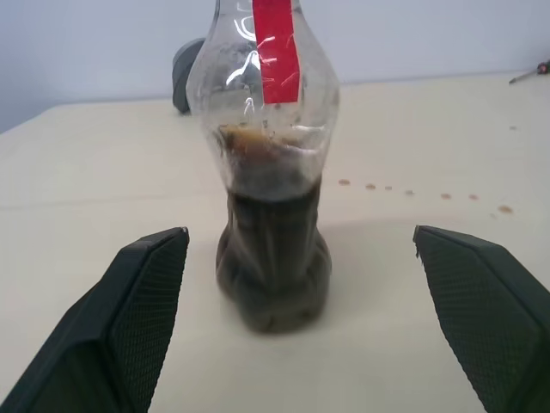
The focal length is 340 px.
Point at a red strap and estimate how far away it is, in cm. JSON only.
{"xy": [277, 40], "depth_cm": 10.6}
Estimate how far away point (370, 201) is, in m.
0.26
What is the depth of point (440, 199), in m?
0.26
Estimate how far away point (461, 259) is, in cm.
7.8
